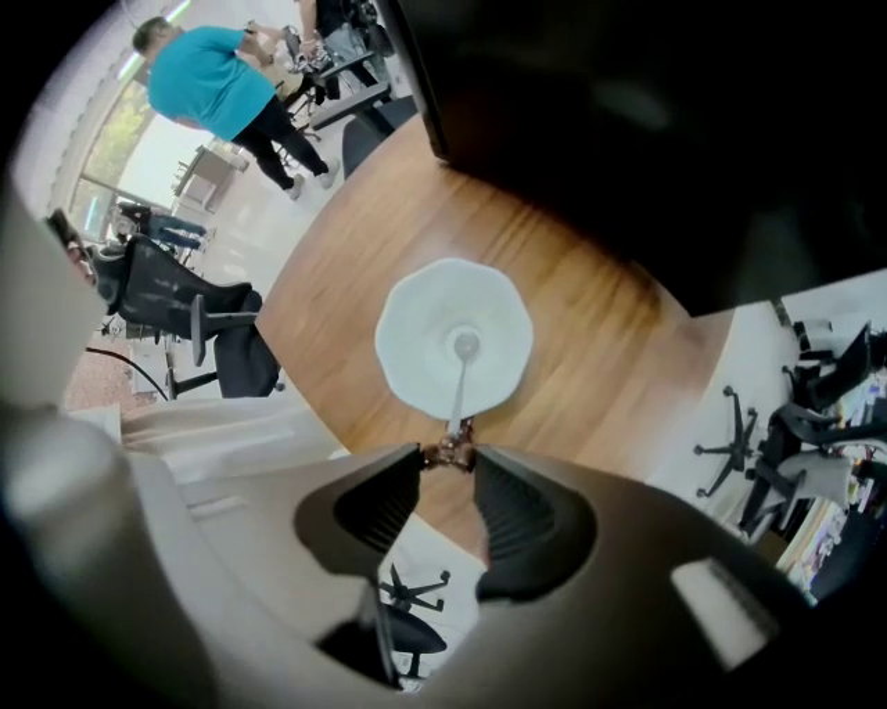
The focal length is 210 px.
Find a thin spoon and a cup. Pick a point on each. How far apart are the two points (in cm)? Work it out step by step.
Thin spoon: pixel (459, 381), depth ~ 13.9 cm
Cup: pixel (415, 346), depth ~ 14.5 cm
Gap across the image ~ 3.9 cm
Depth gap = 14.5 - 13.9 = 0.6 cm
Straight-line distance = sqrt(gap across the image**2 + depth gap**2) = sqrt(3.9**2 + 0.6**2) = 3.9 cm
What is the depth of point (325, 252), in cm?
26.4
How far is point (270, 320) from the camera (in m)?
0.28
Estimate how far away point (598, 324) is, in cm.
18.7
